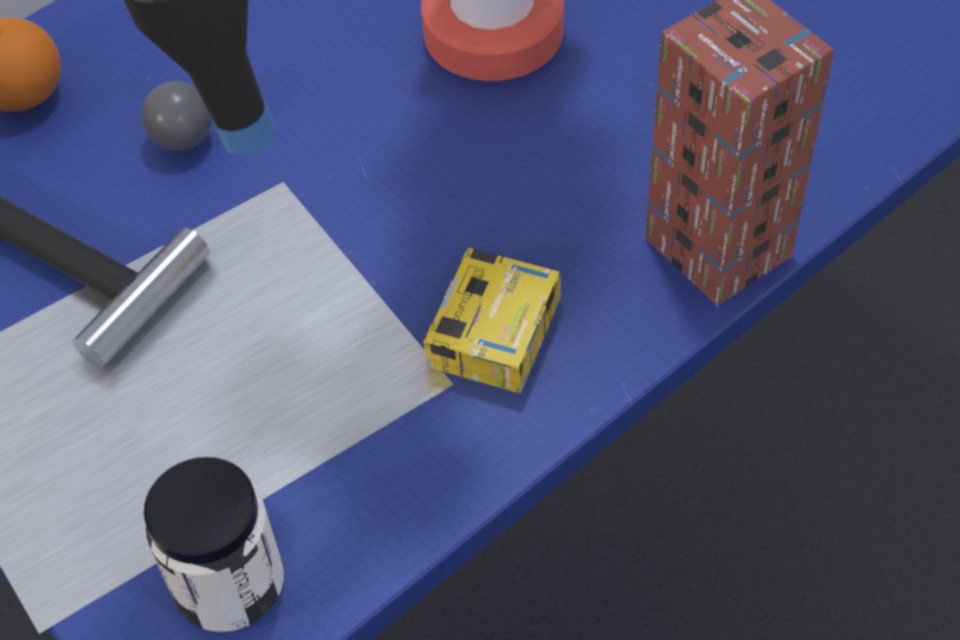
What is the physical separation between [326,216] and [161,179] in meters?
0.13

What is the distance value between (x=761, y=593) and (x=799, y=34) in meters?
0.84

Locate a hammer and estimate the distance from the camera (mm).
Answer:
[107, 277], 1033 mm

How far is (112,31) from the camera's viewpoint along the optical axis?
120.8cm

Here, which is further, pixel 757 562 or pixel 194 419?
pixel 757 562

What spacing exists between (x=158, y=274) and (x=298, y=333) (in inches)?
4.02

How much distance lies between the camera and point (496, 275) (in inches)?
39.90

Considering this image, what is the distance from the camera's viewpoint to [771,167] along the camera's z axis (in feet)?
3.10

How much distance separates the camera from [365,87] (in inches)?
45.75

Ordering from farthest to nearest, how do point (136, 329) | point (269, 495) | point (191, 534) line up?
point (136, 329), point (269, 495), point (191, 534)

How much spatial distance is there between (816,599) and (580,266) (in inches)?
27.45

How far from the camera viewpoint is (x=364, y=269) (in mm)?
1060

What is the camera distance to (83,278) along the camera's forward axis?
41.03 inches

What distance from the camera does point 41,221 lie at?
1.06 m

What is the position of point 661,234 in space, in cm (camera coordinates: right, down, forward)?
(12.3, -5.8, 104.2)

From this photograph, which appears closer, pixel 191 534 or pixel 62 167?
pixel 191 534

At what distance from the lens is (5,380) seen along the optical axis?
1.02m

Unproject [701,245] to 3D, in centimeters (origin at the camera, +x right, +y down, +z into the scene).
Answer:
(14.5, -4.9, 100.4)
